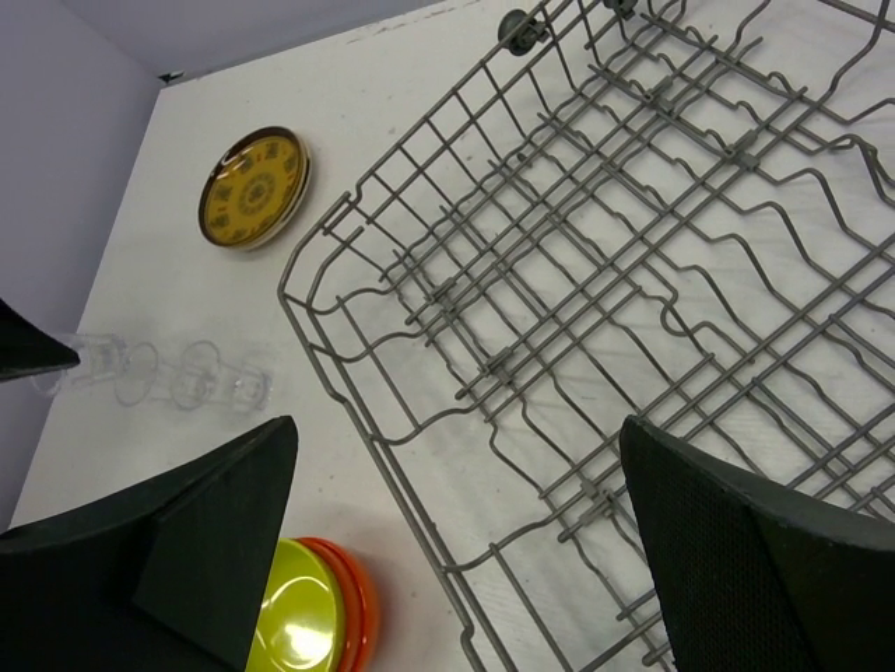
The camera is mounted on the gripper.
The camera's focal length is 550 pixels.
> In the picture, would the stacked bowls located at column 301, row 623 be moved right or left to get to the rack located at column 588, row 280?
right
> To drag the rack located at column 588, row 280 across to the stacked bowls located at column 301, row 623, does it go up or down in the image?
down
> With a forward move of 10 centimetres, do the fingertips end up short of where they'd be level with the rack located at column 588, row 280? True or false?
true
